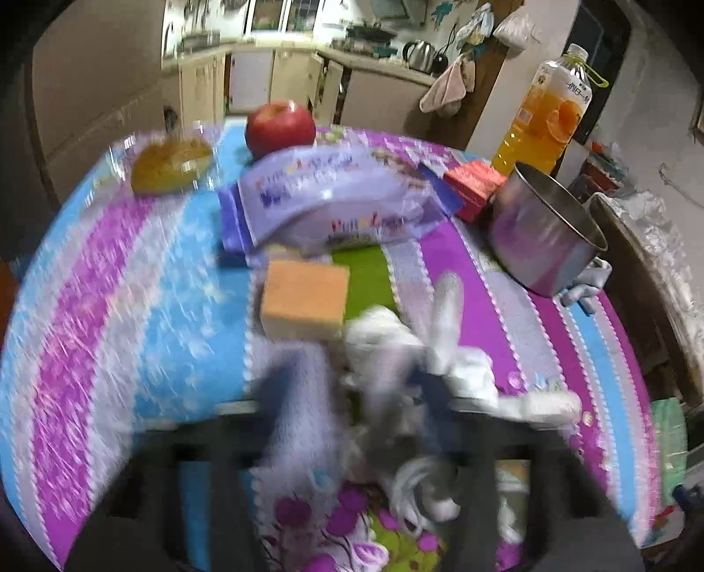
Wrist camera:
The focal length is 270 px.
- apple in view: yes
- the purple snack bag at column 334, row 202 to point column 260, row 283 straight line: 7.3 centimeters
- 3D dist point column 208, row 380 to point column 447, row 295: 14.2 centimeters
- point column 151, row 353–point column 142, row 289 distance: 5.3 centimeters
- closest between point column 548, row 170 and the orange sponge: the orange sponge
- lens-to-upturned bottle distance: upturned bottle not visible
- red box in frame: yes
